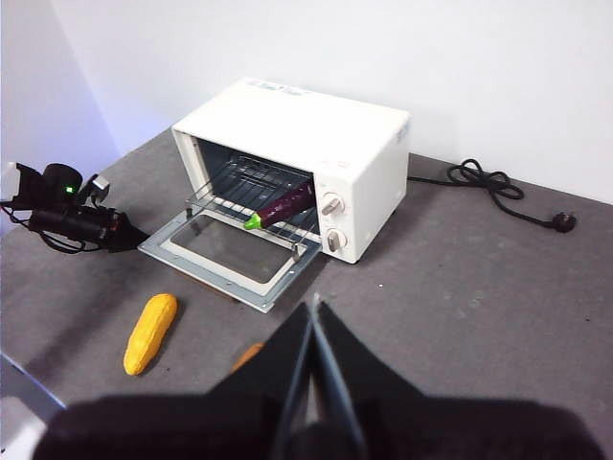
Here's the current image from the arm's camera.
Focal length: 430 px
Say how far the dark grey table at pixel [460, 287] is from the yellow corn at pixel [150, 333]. 48.5 cm
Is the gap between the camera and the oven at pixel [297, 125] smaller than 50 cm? no
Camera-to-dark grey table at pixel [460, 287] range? 69.7 cm
